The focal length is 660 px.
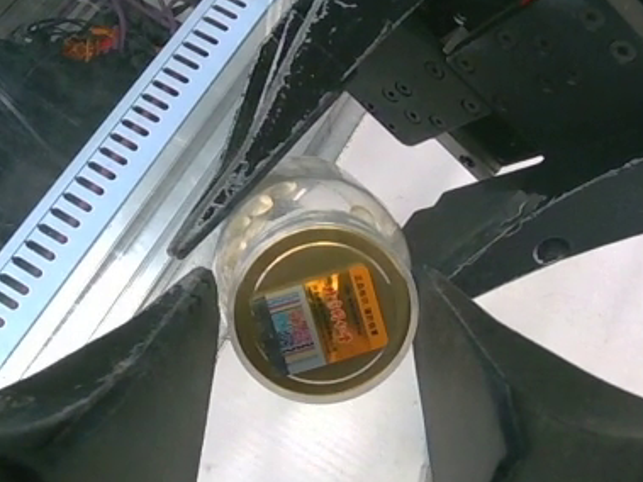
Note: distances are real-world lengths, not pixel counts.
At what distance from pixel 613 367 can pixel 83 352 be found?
1.147 ft

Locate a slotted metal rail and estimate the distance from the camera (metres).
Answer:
(116, 192), 0.369 metres

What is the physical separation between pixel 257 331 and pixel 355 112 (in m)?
0.290

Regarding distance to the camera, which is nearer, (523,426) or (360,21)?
(523,426)

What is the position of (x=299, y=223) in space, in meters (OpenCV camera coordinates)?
(-0.005, -0.004, 0.136)

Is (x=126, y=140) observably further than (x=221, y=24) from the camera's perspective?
No

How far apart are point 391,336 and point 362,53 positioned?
64 mm

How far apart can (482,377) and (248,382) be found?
27.1cm

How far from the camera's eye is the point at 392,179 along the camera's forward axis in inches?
15.53

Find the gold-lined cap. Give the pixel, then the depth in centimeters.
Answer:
(319, 311), 13.5 centimeters

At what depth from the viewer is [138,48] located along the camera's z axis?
40.0 centimetres

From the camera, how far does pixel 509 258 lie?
0.560 feet

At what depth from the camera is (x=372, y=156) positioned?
1.301 ft

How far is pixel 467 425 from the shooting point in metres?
0.094

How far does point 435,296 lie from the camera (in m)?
0.125

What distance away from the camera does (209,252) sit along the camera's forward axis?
0.361m

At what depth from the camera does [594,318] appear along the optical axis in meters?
0.386

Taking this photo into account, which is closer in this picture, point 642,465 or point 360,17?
point 642,465

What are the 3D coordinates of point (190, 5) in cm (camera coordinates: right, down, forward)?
(-8.4, -15.1, 41.6)
